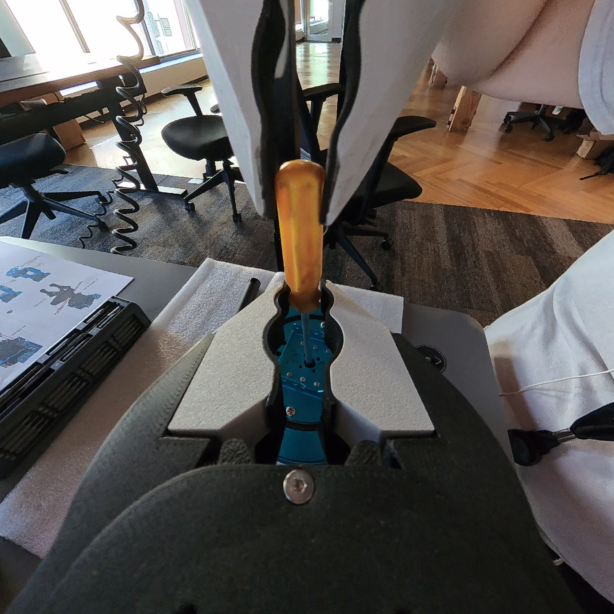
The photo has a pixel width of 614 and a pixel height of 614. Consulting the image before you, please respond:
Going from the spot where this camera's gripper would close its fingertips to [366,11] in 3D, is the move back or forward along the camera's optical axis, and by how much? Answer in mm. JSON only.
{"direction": "back", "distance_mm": 95}

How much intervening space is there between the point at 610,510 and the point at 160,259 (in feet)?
5.656

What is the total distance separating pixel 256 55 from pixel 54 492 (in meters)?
0.307

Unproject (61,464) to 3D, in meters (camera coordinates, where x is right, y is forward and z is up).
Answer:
(-0.201, 0.211, -0.129)

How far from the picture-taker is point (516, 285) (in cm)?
132.7

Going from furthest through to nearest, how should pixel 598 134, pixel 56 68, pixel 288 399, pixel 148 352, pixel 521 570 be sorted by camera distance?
1. pixel 598 134
2. pixel 56 68
3. pixel 148 352
4. pixel 288 399
5. pixel 521 570

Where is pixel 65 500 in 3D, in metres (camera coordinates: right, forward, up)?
(-0.184, 0.196, -0.147)

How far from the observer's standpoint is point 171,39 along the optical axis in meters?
4.188

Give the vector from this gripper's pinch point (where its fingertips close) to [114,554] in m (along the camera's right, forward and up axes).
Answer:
(-0.031, -0.111, -0.055)

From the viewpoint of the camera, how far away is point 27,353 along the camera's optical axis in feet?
0.915

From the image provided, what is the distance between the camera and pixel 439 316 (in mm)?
308

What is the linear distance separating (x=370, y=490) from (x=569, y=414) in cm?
29.1

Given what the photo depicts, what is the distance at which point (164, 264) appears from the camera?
378mm

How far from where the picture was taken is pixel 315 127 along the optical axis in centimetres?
108.1

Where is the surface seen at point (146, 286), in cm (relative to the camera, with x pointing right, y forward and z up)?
(-21.7, 34.9, 2.8)

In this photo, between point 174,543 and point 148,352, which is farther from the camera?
point 148,352

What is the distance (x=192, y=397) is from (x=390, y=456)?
54 millimetres

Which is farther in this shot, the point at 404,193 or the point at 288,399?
the point at 404,193

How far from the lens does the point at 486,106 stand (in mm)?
3424

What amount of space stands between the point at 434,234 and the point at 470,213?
41.2 centimetres

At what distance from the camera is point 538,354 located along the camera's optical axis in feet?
0.886

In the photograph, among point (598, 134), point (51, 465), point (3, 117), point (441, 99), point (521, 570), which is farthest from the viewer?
point (441, 99)

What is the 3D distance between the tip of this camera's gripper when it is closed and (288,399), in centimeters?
7.8

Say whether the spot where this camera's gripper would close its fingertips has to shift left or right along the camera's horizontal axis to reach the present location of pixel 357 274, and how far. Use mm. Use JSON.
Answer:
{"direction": "right", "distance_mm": 273}

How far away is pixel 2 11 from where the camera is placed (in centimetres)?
233.3

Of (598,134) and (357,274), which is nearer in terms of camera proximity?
(357,274)

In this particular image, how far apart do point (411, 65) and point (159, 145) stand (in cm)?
343.3
